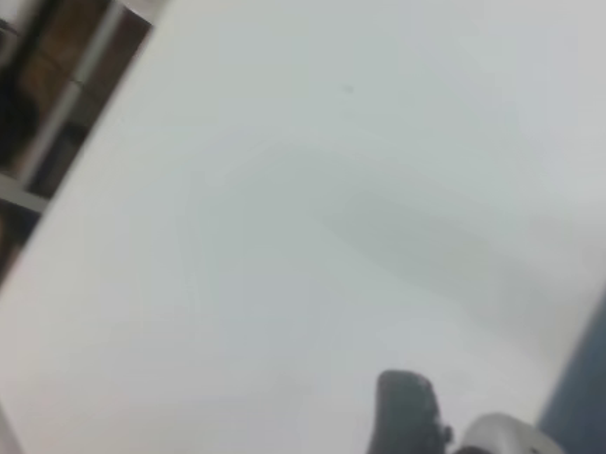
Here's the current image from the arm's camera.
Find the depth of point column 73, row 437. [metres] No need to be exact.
0.78
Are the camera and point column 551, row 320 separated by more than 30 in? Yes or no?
no
